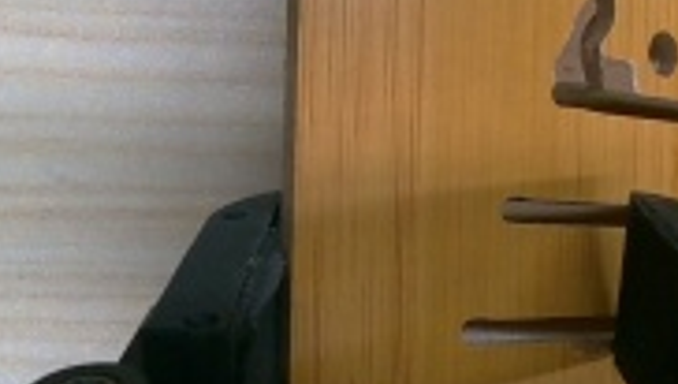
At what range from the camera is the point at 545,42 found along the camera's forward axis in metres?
0.095

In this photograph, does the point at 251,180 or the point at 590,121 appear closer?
the point at 590,121

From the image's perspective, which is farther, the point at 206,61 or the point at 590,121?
the point at 206,61

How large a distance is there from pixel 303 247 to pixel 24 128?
0.215ft

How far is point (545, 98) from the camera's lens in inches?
3.74

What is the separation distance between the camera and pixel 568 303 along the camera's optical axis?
3.75 inches

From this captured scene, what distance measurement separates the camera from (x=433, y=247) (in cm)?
8.9

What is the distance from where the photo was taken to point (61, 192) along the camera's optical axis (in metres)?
0.130

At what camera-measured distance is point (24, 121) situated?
0.424 ft

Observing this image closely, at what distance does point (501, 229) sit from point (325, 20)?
31mm

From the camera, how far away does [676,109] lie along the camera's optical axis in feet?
0.341

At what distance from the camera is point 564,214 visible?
0.313 feet

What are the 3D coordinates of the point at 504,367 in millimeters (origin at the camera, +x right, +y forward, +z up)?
(19, 92, -20)

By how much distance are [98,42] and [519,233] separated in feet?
0.247

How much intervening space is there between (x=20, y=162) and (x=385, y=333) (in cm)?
7.1

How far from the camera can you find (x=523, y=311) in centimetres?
9.3

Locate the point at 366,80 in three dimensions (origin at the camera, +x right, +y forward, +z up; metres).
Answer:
(0.003, 0.087, 0.012)

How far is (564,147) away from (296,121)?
1.31 inches

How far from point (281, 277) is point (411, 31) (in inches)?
1.19

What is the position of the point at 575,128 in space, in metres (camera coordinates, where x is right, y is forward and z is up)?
(0.029, 0.096, 0.008)

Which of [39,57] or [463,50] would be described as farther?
[39,57]
